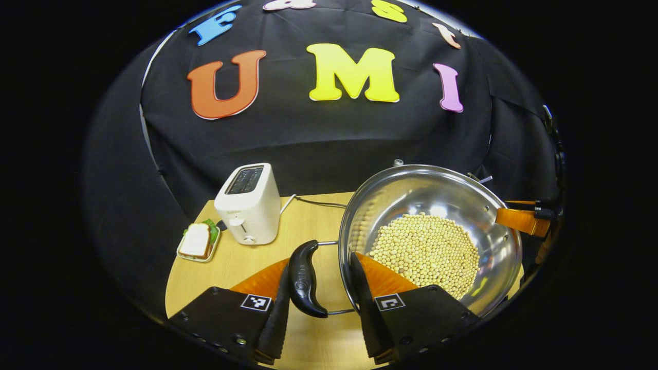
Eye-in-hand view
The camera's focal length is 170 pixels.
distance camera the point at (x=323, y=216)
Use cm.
47.8 cm
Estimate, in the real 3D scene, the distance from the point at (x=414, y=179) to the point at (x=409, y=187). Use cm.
1.6 cm
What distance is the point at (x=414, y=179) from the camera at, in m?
0.205 m
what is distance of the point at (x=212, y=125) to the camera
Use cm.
44.4 cm
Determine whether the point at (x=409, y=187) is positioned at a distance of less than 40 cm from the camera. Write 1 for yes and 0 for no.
1
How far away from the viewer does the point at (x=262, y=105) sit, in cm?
46.2 cm
